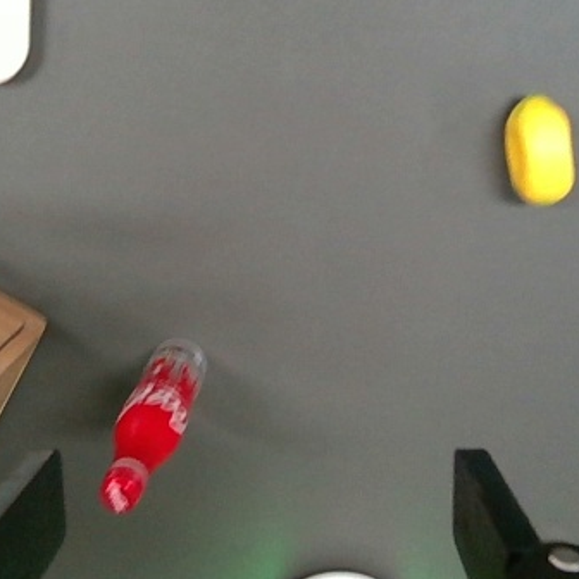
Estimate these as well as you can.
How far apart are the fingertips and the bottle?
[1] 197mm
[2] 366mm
2
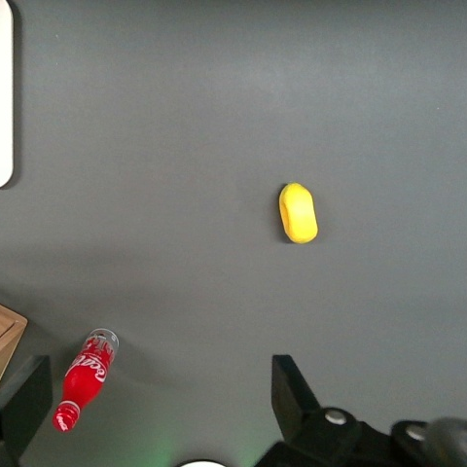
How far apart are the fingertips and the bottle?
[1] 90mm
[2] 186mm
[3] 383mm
3
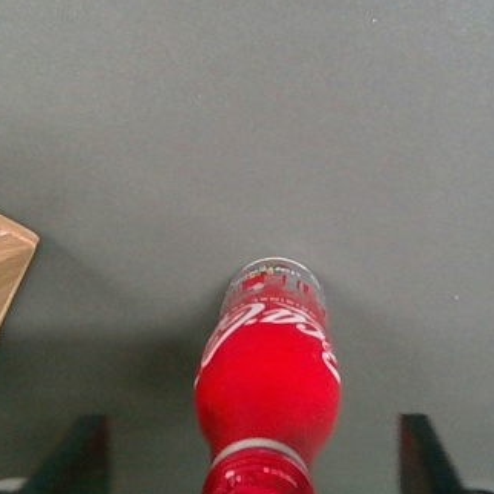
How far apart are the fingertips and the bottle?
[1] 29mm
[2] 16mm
1
